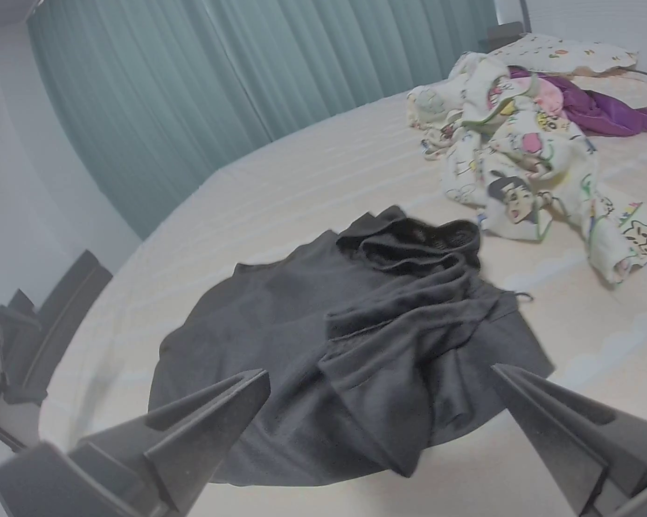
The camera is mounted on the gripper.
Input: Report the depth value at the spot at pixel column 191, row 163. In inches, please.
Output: About 65.8 inches from the camera.
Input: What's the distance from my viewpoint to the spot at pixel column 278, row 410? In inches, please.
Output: Depth: 5.6 inches.
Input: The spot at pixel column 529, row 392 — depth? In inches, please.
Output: Depth: 2.1 inches.
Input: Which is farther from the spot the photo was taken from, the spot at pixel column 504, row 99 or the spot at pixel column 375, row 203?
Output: Probably the spot at pixel column 375, row 203.
